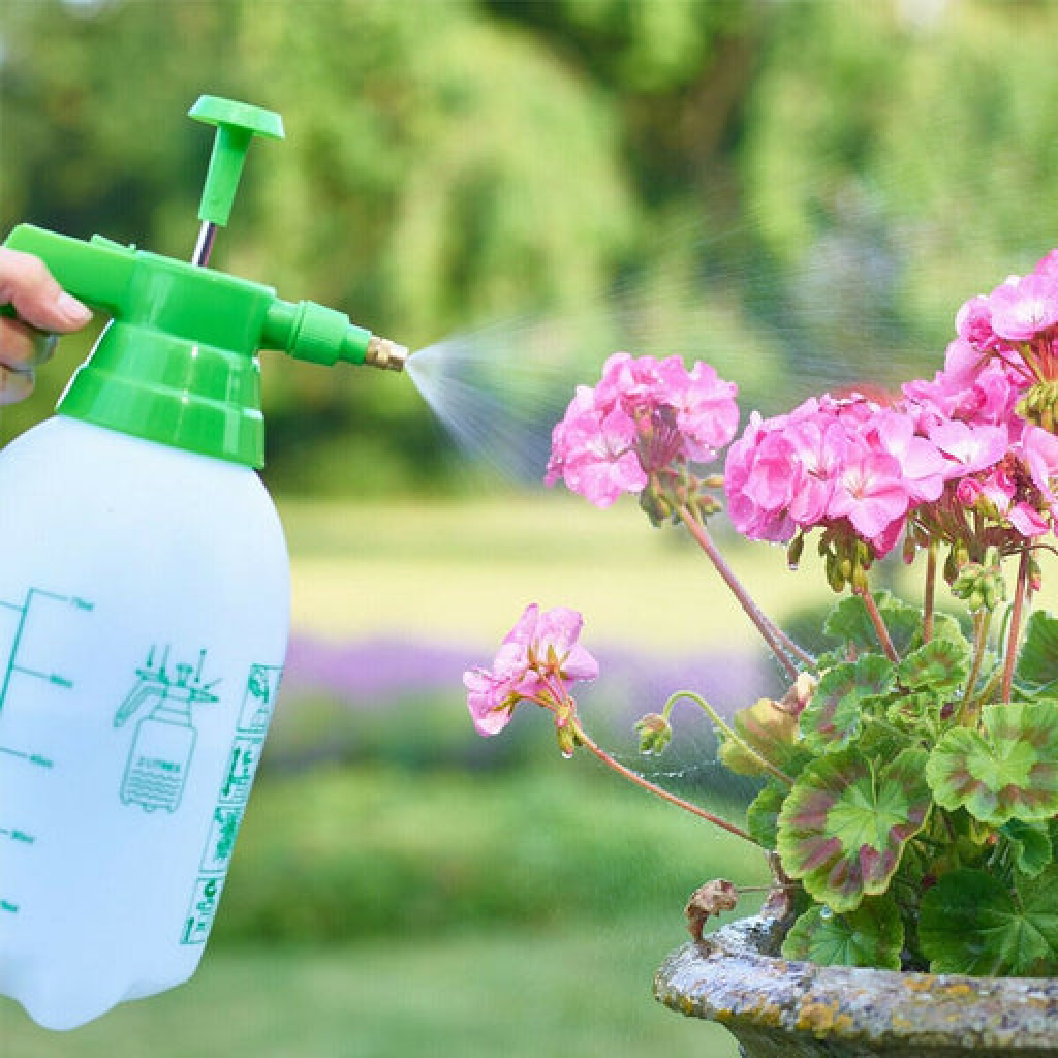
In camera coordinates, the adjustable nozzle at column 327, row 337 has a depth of 0.92 m.
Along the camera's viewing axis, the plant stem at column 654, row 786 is 0.90 m out.
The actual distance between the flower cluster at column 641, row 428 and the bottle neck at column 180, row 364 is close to 0.17 m.
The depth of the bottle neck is 0.90 m.
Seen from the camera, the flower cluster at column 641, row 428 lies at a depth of 0.94 m.
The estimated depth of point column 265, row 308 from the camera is 0.92 m.
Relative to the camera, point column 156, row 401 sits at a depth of 0.90 m.
